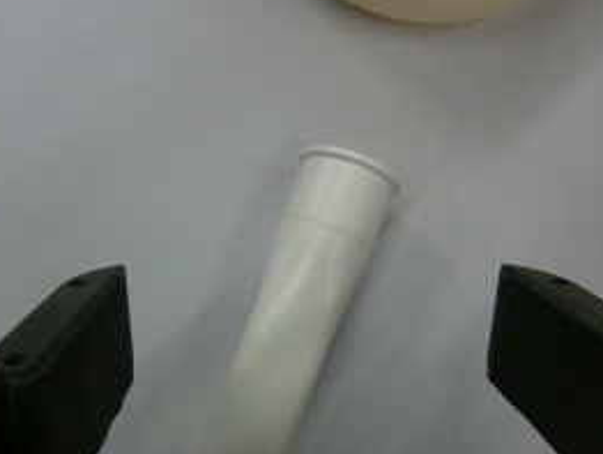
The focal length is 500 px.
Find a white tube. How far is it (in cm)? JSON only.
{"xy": [291, 328], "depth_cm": 11.5}
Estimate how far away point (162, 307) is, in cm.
13.7
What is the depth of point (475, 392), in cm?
13.1
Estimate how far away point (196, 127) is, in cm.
14.6
